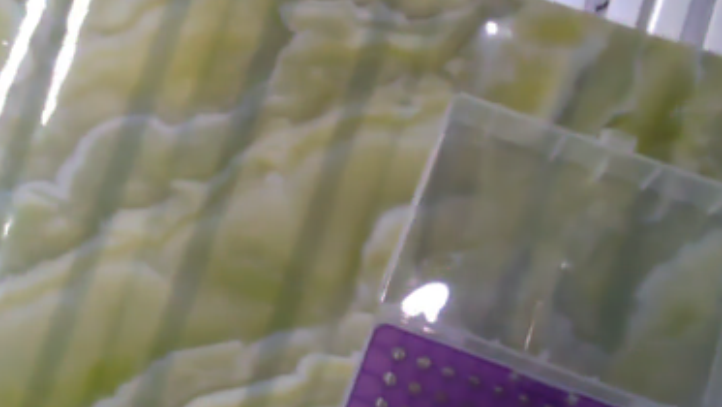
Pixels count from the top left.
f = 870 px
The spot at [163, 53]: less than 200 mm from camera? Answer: no
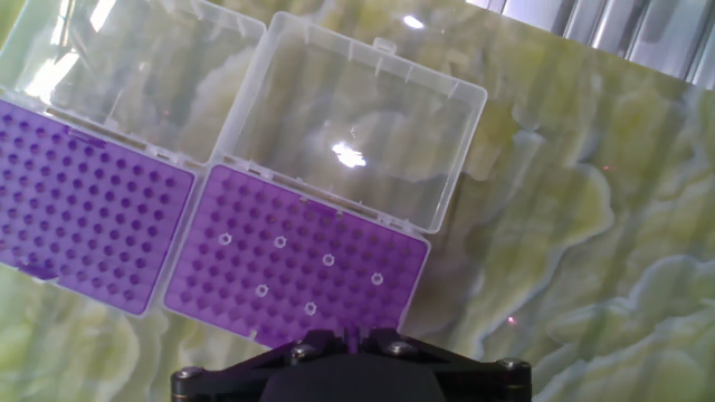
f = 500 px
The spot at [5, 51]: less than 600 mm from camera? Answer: yes
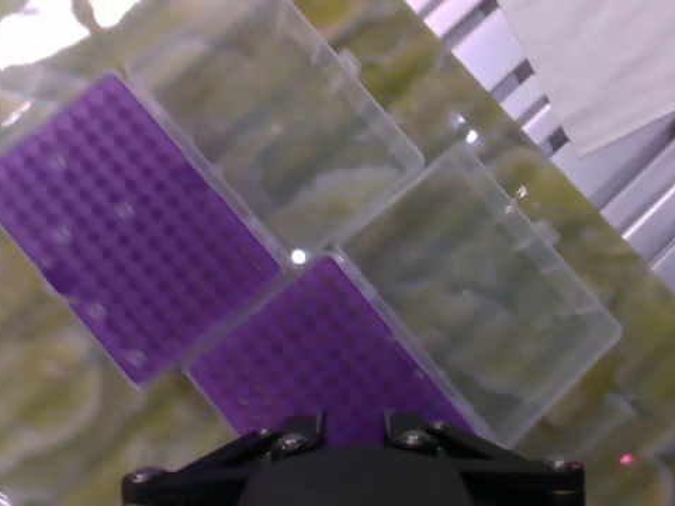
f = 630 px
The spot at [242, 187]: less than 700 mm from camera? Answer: yes
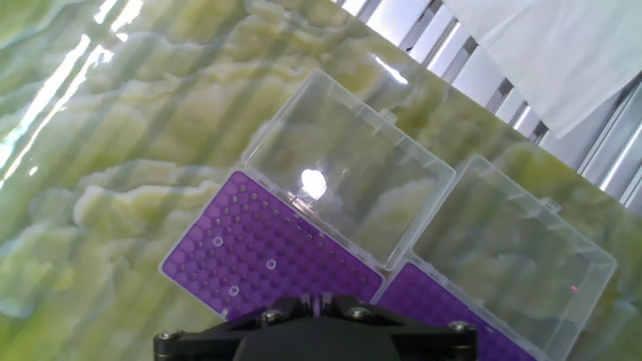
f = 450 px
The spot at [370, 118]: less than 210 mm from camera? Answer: no
